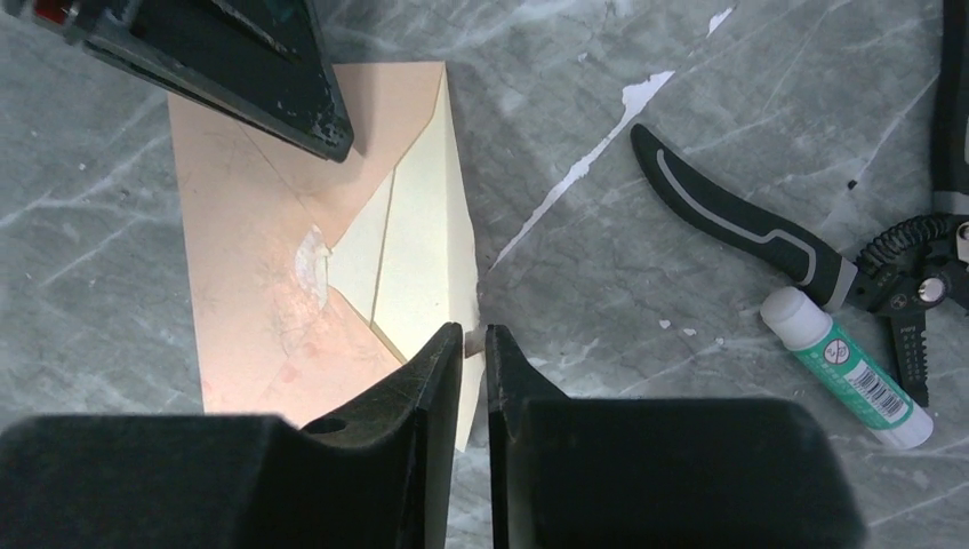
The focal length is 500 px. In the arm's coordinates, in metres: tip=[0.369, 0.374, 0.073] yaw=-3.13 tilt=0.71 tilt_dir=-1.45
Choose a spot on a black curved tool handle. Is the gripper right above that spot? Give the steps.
Black curved tool handle: pixel (728, 217)
Going straight down, the gripper lands at: (493, 293)
Gap right in the image ≈ 0.089 m
Gap up in the image ≈ 0.033 m
Image right, in the arm's axes = (cos(yaw), sin(yaw)) = (cos(-3.13), sin(-3.13)) = (-1.000, -0.012)
Image up, in the arm's axes = (-sin(yaw), cos(yaw)) = (0.012, -1.000)
Move = gap right * image right + gap up * image up = 0.089 * (-1.000, -0.012) + 0.033 * (0.012, -1.000) = (-0.089, -0.034) m
Goal = tip + move = (0.369, 0.374) + (-0.089, -0.034) = (0.280, 0.340) m
Distance to move = sqrt((-0.089)^2 + (-0.034)^2) = 0.095 m
Lined up (within 0.02 m)? 0.095 >= 0.02, so no
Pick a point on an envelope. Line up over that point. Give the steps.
Envelope: pixel (331, 245)
Going straight down, the gripper lands at: (493, 293)
Gap right in the image ≈ -0.067 m
Gap up in the image ≈ 0.020 m
Image right, in the arm's axes = (cos(yaw), sin(yaw)) = (cos(-3.13), sin(-3.13)) = (-1.000, -0.012)
Image up, in the arm's axes = (-sin(yaw), cos(yaw)) = (0.012, -1.000)
Move = gap right * image right + gap up * image up = -0.067 * (-1.000, -0.012) + 0.020 * (0.012, -1.000) = (0.067, -0.019) m
Goal = tip + move = (0.369, 0.374) + (0.067, -0.019) = (0.436, 0.355) m
Distance to move = sqrt(0.067^2 + (-0.019)^2) = 0.070 m
Lined up before moving (within 0.02 m)? 0.070 >= 0.02, so no
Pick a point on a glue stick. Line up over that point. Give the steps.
Glue stick: pixel (809, 332)
Going straight down, the gripper lands at: (493, 293)
Gap right in the image ≈ 0.120 m
Gap up in the image ≈ -0.009 m
Image right, in the arm's axes = (cos(yaw), sin(yaw)) = (cos(-3.13), sin(-3.13)) = (-1.000, -0.012)
Image up, in the arm's axes = (-sin(yaw), cos(yaw)) = (0.012, -1.000)
Move = gap right * image right + gap up * image up = 0.120 * (-1.000, -0.012) + (-0.009) * (0.012, -1.000) = (-0.120, 0.008) m
Goal = tip + move = (0.369, 0.374) + (-0.120, 0.008) = (0.249, 0.382) m
Distance to move = sqrt((-0.120)^2 + 0.008^2) = 0.120 m
Lined up before moving (within 0.02 m)? 0.120 >= 0.02, so no
